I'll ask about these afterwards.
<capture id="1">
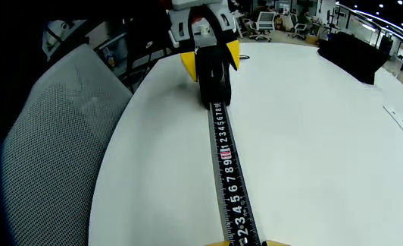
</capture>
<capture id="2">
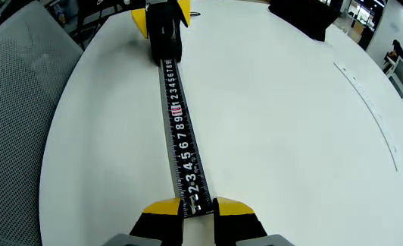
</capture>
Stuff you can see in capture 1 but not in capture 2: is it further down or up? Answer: Up
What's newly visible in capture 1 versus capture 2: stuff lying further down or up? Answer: Up
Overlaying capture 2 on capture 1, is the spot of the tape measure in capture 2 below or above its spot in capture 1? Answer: Above
